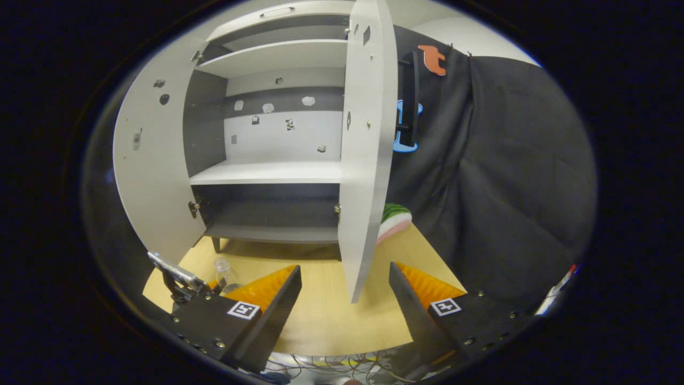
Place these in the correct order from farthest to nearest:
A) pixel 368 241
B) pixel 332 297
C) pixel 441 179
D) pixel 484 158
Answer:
pixel 441 179, pixel 484 158, pixel 332 297, pixel 368 241

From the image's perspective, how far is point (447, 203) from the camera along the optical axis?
100.5cm

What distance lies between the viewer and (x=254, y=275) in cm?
47.6

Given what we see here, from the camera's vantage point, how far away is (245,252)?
0.57 m

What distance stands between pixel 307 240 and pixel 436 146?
816mm

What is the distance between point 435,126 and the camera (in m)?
0.73

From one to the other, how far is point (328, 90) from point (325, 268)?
752 millimetres

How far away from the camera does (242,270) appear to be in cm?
48.6

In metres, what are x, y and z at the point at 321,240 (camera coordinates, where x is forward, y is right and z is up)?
(0.561, -0.070, -0.168)

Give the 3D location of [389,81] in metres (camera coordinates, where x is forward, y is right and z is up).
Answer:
(0.119, 0.043, 0.120)

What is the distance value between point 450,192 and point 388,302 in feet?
2.91

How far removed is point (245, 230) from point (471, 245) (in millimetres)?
1228

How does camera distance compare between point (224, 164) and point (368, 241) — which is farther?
point (224, 164)

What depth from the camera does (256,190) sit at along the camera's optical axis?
0.73 m

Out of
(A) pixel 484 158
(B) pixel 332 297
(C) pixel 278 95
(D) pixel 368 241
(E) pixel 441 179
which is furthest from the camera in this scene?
(E) pixel 441 179

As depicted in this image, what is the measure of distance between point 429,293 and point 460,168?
1052 millimetres

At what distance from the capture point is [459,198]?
0.90 metres

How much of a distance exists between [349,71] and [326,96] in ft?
1.05

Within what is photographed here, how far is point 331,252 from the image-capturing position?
623 millimetres

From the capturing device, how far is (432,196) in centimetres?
97.4

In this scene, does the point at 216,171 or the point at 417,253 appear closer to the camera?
the point at 216,171

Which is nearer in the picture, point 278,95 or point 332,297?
point 332,297

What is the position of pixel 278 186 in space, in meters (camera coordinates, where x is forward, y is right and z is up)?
(0.743, -0.289, 0.051)
